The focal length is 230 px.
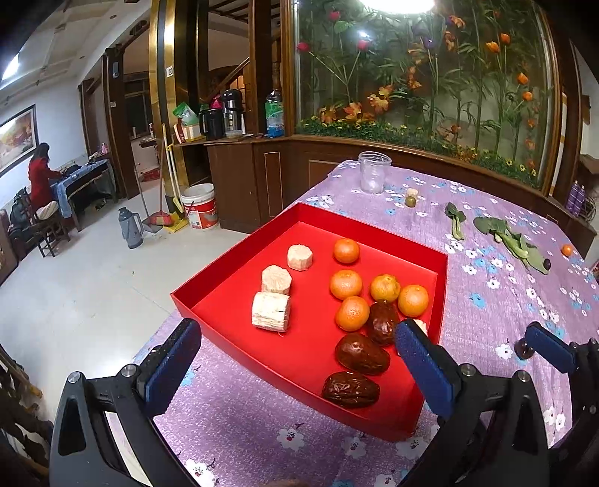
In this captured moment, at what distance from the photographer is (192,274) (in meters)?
1.410

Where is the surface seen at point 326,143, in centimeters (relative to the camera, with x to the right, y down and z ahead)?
(17.1, -67.2, 130.1)

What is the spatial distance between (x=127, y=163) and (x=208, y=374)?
12.236 feet

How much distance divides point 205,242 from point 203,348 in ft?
5.403

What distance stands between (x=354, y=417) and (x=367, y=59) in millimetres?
1532

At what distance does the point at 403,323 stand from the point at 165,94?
2260 millimetres

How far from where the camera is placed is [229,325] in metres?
0.210

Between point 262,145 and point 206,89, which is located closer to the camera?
point 262,145

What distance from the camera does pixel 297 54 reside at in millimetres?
1072

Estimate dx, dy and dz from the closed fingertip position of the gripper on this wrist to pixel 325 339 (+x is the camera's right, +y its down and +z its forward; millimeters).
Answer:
(25, 46, 71)

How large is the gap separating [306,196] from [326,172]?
1.024m

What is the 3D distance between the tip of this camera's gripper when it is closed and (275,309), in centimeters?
6.7

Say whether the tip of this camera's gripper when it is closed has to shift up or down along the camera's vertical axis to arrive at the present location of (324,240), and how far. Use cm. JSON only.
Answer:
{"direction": "up", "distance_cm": 5.2}

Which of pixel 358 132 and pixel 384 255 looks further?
pixel 358 132

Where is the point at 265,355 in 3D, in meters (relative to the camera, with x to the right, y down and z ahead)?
(-0.029, 0.091, 0.188)

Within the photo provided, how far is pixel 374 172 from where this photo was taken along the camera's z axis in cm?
46.8

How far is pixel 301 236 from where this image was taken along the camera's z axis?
334 mm

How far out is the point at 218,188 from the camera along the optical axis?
64.86 inches

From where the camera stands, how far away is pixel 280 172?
1.512 m

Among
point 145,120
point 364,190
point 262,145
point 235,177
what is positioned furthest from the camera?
point 145,120

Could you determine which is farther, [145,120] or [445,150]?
[145,120]

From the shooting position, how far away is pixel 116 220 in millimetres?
2172

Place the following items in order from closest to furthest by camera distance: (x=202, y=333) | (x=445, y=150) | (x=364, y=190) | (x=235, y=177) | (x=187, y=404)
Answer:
(x=187, y=404) → (x=202, y=333) → (x=364, y=190) → (x=445, y=150) → (x=235, y=177)

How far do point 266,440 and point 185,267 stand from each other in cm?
154.3

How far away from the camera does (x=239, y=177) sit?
150.8 centimetres

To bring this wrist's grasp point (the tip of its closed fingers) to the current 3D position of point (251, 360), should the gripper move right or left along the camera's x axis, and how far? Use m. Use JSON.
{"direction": "left", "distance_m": 0.034}

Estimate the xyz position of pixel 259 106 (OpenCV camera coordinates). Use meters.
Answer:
(-0.268, -0.989, 1.316)
